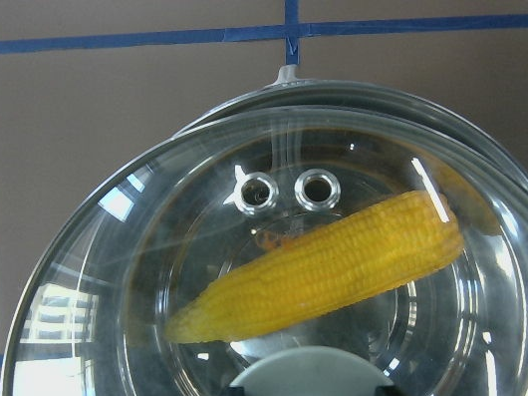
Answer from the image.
The span of the yellow corn at 396,241 from edge to edge is 0.046 metres.
The actual length of the yellow corn at 396,241 is close to 0.171 metres.
